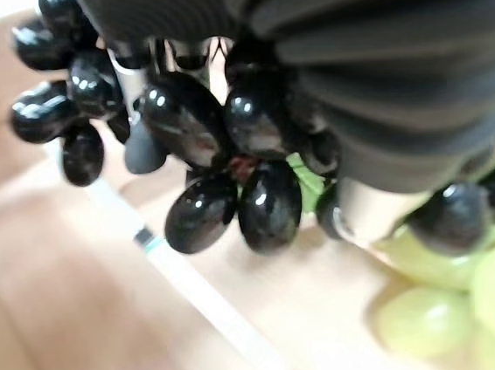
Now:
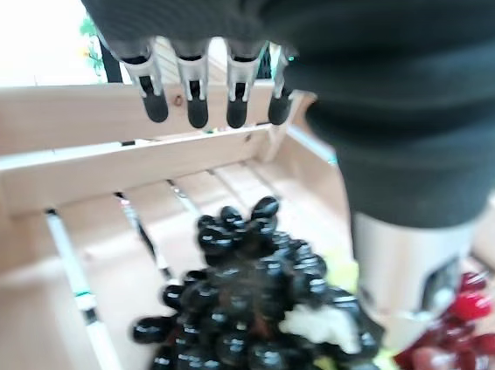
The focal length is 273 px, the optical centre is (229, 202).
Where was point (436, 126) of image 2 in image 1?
on the gripper
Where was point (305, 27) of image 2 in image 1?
on the gripper
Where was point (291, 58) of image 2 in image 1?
on the gripper
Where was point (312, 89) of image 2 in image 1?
on the gripper
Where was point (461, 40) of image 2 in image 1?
on the gripper
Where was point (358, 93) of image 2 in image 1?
on the gripper
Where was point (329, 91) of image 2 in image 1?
on the gripper
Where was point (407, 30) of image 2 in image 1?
on the gripper
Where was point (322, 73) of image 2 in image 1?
on the gripper
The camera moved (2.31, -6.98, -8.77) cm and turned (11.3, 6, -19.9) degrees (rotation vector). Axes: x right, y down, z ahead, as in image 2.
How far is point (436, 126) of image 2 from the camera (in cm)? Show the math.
Same point in image 1: it moves with the camera, so can't triangulate
Depth ≈ 5.1 cm
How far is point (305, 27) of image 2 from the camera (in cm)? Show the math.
Same point in image 1: it moves with the camera, so can't triangulate
Depth ≈ 5.0 cm
